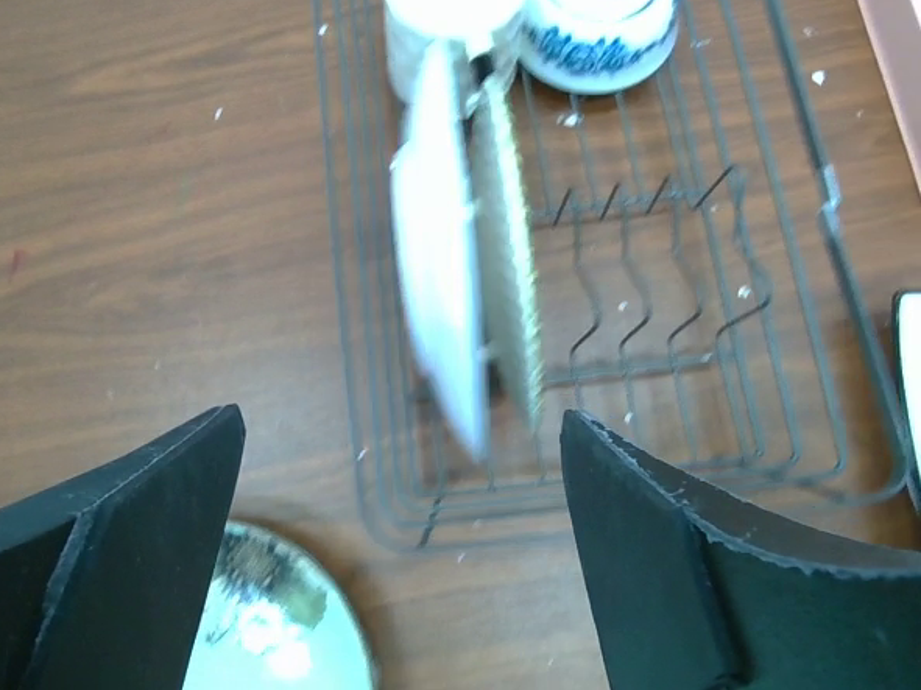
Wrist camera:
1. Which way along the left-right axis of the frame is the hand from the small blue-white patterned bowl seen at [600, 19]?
Left.
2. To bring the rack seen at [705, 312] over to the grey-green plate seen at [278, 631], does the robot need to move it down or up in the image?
Down.
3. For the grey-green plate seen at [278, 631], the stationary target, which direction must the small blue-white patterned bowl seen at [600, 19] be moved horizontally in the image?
Left.
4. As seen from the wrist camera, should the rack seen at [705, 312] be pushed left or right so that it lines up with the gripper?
Left.
